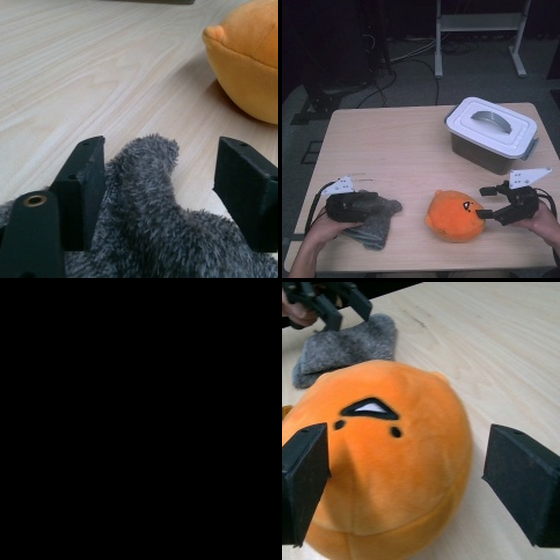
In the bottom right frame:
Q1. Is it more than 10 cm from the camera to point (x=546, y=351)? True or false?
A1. true

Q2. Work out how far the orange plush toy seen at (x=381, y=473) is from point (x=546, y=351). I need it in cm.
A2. approx. 28.7 cm

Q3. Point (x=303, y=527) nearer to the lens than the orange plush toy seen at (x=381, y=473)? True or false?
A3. true

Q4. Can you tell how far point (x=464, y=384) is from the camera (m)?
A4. approx. 0.292 m

